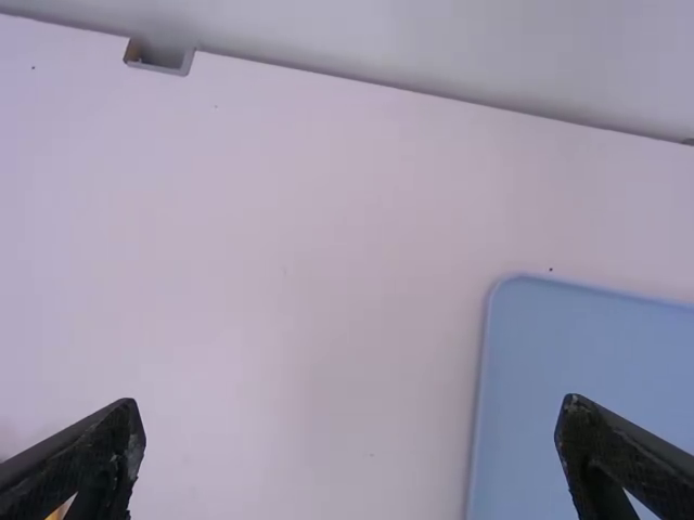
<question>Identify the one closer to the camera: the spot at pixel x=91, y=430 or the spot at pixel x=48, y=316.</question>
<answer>the spot at pixel x=91, y=430</answer>
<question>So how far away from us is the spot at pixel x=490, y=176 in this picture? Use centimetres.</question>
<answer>about 41.5 centimeters</answer>
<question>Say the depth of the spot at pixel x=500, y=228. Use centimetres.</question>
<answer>about 40.3 centimeters</answer>
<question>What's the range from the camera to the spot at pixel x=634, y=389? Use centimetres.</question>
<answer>about 37.5 centimeters</answer>
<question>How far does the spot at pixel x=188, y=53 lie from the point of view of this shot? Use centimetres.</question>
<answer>about 41.9 centimeters</answer>
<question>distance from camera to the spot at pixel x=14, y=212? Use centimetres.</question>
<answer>about 36.9 centimeters</answer>
